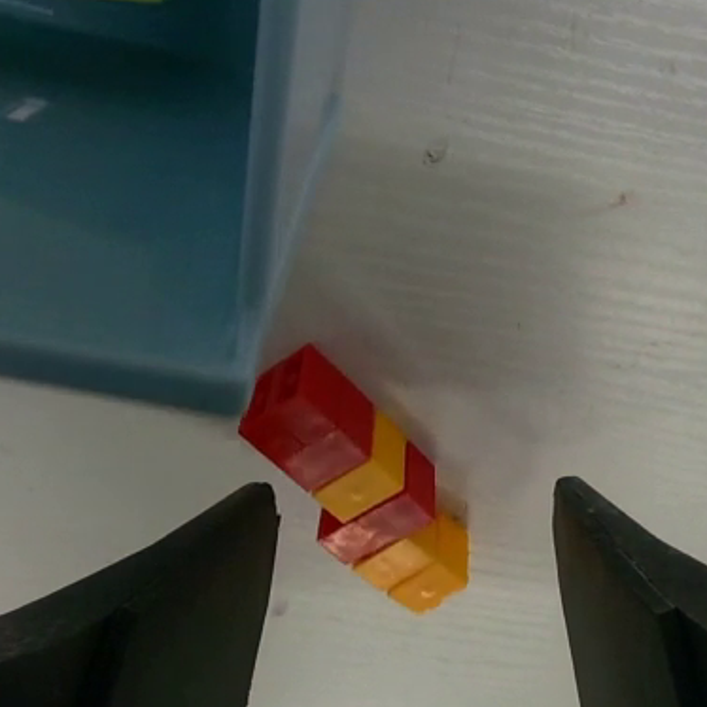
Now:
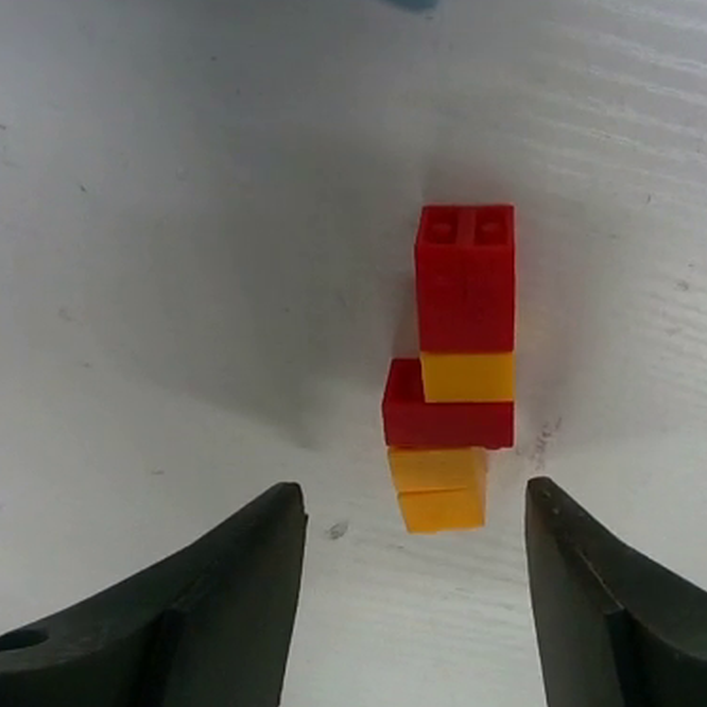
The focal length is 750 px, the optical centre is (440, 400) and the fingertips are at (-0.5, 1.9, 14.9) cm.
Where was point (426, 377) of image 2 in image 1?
[329, 505]
